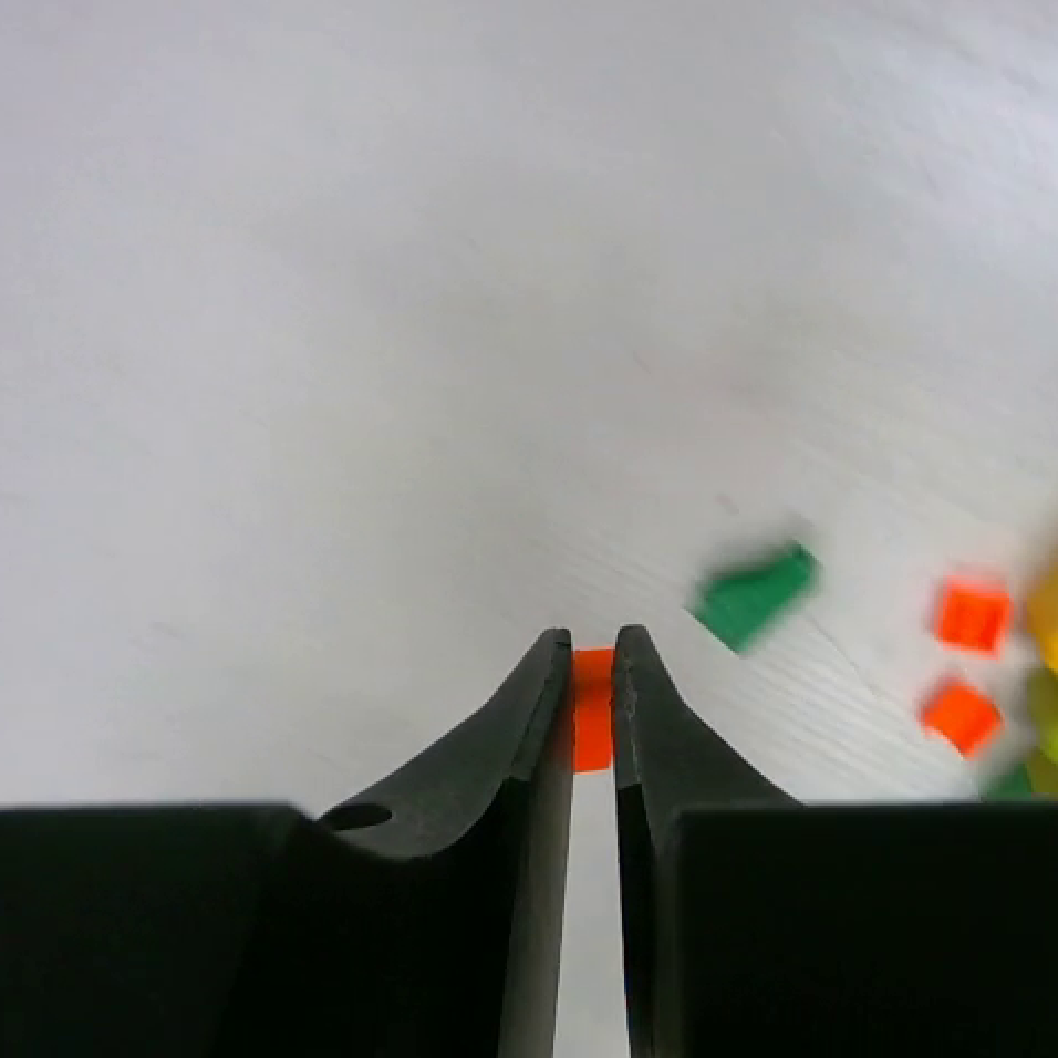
In image pixels, stepping by dx = x of the orange brick at (x=592, y=713) minus x of the green brick at (x=755, y=596) moves you which way, right or left?
Answer:
Left.
In a mirror-image copy of this picture, where would the green brick at (x=755, y=596) be relative to the orange brick at (x=592, y=713): right or left?
Answer:
Left.
Rebuilding this photo as paper cutout layers, should the green brick at (x=755, y=596) be placed behind the orange brick at (x=592, y=713)?
Answer:
Yes.
Moving straight from the camera at a steady speed, which of the orange brick at (x=592, y=713) or the green brick at (x=755, y=596) would be reached sooner?
Answer:
The orange brick.
